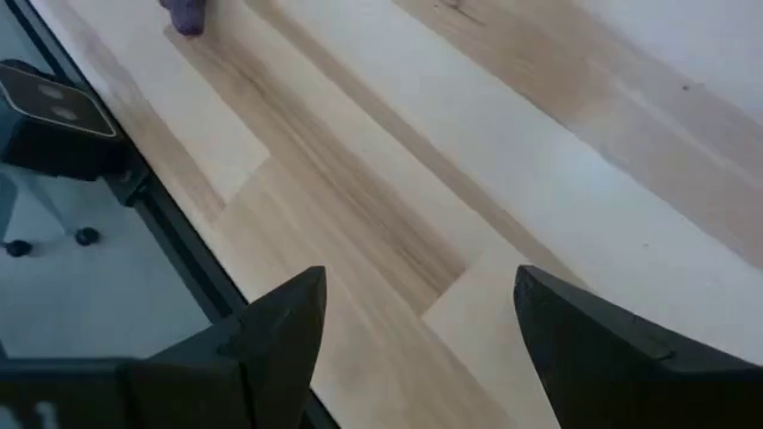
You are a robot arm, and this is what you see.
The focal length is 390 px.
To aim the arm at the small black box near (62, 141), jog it 16.2 cm left and 2.5 cm up.
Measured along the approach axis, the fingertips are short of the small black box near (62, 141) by 8.3 cm.
